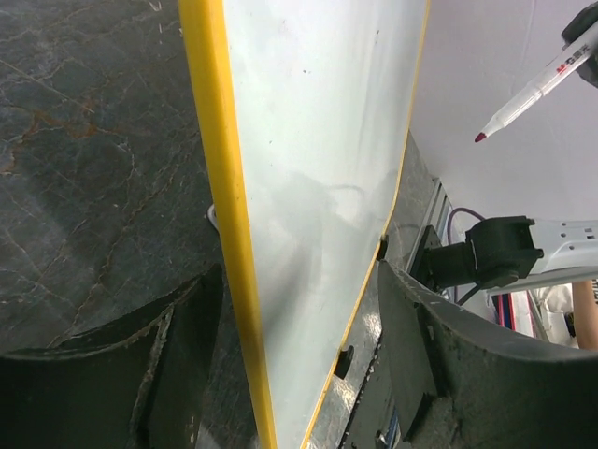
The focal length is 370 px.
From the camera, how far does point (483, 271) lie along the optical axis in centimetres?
49.8

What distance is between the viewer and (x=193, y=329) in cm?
11.0

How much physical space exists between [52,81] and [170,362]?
18.8 cm

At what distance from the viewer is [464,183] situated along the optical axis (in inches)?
31.44

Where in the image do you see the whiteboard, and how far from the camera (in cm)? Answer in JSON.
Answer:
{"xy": [318, 168], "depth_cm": 13.8}

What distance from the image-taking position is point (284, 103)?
0.10m

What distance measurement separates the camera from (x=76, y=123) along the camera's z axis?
0.20m

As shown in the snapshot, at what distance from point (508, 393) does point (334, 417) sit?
0.936 feet

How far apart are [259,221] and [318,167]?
48mm

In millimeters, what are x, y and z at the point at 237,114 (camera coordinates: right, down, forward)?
(-14, -23, 75)

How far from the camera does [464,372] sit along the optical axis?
74 millimetres

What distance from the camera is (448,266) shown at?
54.3 cm

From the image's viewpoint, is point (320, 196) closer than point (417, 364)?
No

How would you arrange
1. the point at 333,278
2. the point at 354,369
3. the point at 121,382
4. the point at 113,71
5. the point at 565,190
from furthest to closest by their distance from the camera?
the point at 565,190, the point at 354,369, the point at 113,71, the point at 333,278, the point at 121,382

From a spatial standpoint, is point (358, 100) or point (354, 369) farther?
point (354, 369)

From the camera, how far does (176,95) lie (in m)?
0.27

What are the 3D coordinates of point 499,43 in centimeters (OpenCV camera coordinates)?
(35.3, -32.9, 65.7)

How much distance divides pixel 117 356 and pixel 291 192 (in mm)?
66
